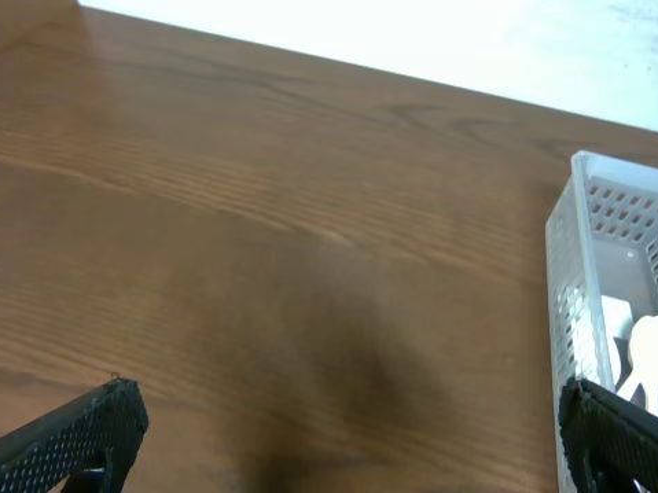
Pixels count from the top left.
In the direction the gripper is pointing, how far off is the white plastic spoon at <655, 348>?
21.7 cm
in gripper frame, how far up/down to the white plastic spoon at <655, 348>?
Down 16.0 cm
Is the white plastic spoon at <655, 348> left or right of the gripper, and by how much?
Right 25.2 cm
